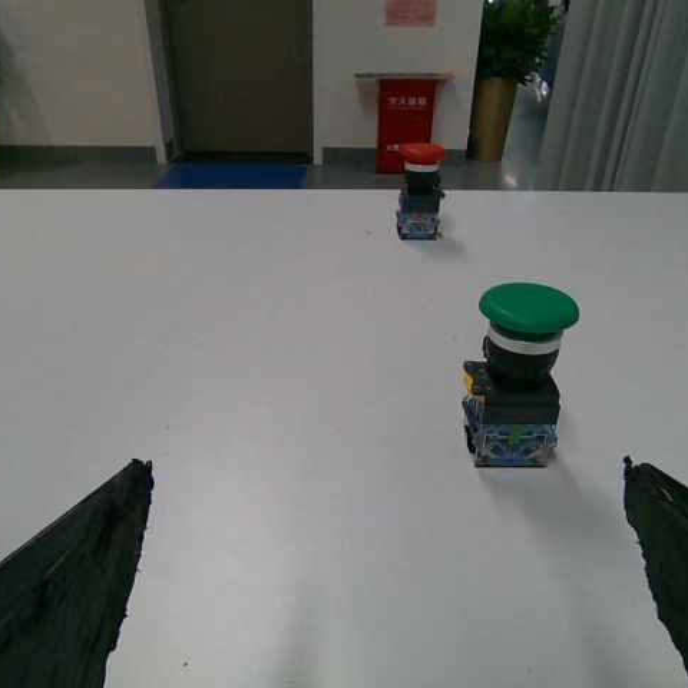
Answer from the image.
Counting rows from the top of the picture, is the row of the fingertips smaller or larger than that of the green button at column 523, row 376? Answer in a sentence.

The row number is larger for the fingertips.

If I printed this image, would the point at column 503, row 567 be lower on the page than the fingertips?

Yes.

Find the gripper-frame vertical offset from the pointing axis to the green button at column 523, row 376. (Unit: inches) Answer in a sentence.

The up/down move of the end effector in its own frame that lines it up with the green button at column 523, row 376 is 2.0 in down.

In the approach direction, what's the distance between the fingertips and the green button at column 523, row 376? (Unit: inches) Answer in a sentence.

Depth-wise, along the approach, the green button at column 523, row 376 lies in front of the fingers by 4.5 in.

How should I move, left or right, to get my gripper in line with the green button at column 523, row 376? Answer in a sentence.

To center on the green button at column 523, row 376, the arm must translate right.

